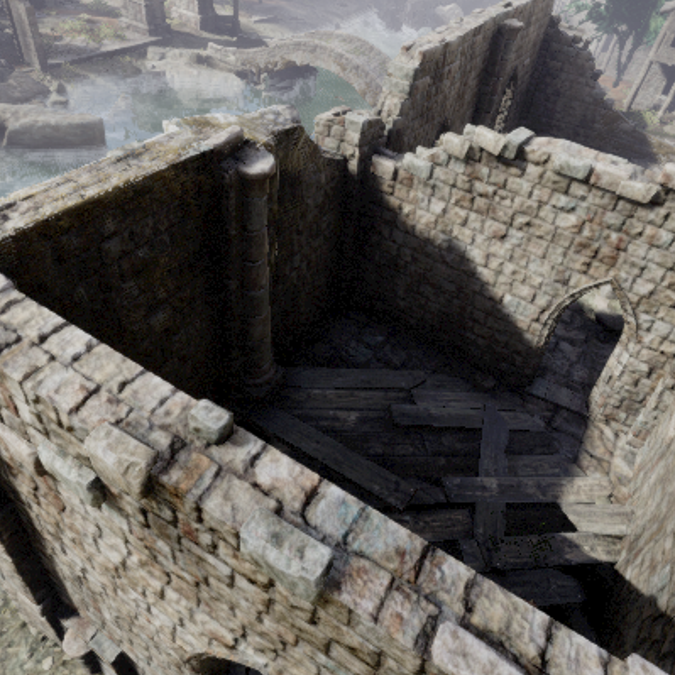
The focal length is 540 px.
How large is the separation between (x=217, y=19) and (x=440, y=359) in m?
44.6

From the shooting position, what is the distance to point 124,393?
5.03m

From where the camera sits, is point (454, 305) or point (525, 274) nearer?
point (525, 274)

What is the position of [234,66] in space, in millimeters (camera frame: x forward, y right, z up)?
(41357, -7788, 20867)

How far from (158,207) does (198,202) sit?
2.40ft

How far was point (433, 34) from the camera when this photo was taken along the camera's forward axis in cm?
1483

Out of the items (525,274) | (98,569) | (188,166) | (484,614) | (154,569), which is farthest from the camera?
(525,274)

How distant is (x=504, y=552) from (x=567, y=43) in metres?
25.6

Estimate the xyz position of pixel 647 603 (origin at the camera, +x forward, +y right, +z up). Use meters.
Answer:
(8.74, 5.13, -4.37)

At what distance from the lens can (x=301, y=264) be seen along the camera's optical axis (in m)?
13.1

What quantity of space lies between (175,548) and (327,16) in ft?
222

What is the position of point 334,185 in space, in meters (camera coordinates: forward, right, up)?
(12.95, -0.04, 3.71)

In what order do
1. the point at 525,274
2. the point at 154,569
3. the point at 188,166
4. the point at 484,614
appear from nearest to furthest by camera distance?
the point at 484,614, the point at 154,569, the point at 188,166, the point at 525,274

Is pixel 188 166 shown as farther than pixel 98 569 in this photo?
Yes

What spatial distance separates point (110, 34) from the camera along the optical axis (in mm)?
40337

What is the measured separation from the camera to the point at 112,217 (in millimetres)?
7588

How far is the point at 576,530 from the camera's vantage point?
37.6ft

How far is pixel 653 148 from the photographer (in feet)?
85.6

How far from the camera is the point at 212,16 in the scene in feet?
151

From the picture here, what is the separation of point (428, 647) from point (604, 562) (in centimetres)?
904

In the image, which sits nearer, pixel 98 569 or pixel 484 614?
pixel 484 614

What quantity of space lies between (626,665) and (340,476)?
7.91 metres

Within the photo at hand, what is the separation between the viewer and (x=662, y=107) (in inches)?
1423
